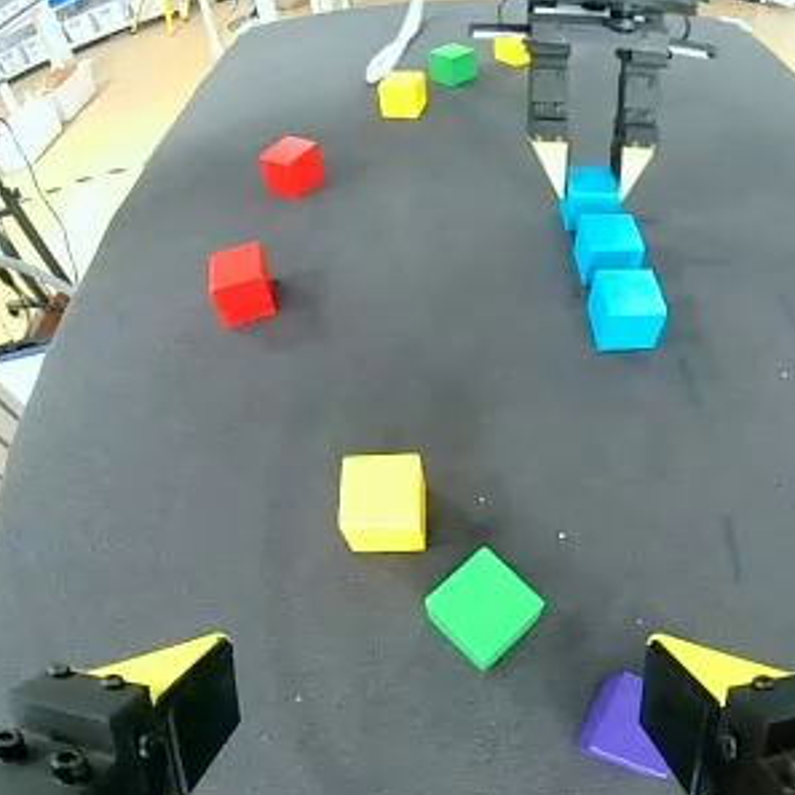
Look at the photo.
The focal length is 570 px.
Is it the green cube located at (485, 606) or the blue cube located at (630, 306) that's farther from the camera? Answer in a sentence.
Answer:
When the green cube located at (485, 606) and the blue cube located at (630, 306) are compared by camera distance, the farther is the blue cube.
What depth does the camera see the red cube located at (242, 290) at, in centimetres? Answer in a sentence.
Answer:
The red cube located at (242, 290) is at a depth of 27.5 cm.
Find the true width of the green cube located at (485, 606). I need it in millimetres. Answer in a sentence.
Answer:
For the green cube located at (485, 606), the width is 32 mm.
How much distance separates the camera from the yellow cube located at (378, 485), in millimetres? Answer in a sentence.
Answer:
The yellow cube located at (378, 485) has a depth from the camera of 210 mm.
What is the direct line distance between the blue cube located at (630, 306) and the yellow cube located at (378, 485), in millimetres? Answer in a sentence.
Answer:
Measured point to point, the blue cube located at (630, 306) and the yellow cube located at (378, 485) are 142 mm apart.
